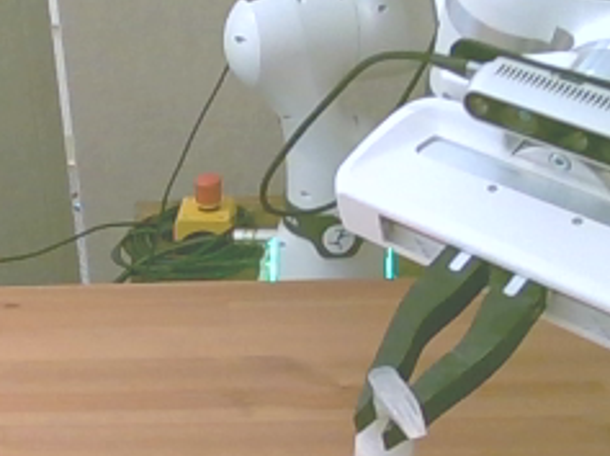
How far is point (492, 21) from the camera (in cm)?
53.6
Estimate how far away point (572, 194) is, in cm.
47.8
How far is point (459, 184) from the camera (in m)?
0.498
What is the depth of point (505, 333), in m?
0.460
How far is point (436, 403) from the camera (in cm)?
45.6
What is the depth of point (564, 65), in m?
0.492
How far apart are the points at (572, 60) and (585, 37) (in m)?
0.023
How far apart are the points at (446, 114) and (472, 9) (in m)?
0.069
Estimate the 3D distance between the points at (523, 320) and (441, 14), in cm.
21.1
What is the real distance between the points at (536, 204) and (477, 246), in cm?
3.5
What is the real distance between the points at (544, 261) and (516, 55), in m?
0.152
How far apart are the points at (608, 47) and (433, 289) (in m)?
0.146
